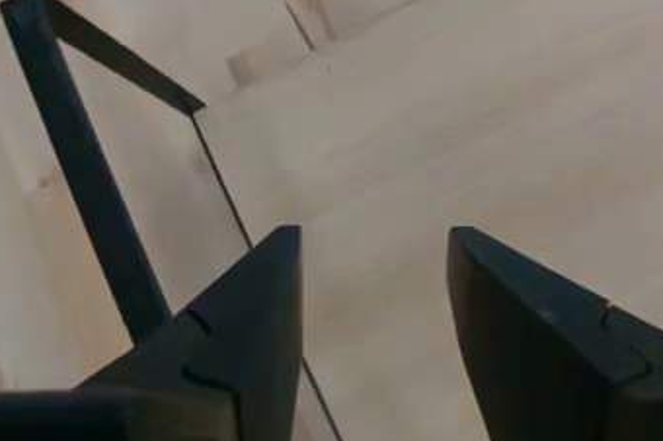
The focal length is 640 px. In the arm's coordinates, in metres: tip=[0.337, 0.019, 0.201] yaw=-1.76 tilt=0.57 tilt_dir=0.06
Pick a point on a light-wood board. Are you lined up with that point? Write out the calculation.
Light-wood board: at (646, 51)
Where the gripper would land: (418, 262)
Error right in the image ≈ 0.102 m
Error up in the image ≈ 0.090 m
Image right, in the arm's axes = (cos(yaw), sin(yaw)) = (cos(-1.76), sin(-1.76)) = (-0.188, -0.982)
Image up, in the arm's axes = (-sin(yaw), cos(yaw)) = (0.982, -0.188)
Move = error right × image right + error up × image up = 0.102 × (-0.188, -0.982) + 0.090 × (0.982, -0.188) = (0.069, -0.117) m
New position = tip + move = (0.337, 0.019) + (0.069, -0.117) = (0.406, -0.098) m
Distance to move = √(0.069² + (-0.117)²) = 0.136 m
Lined up (within 0.02 m)? 0.136 ≥ 0.02, so no
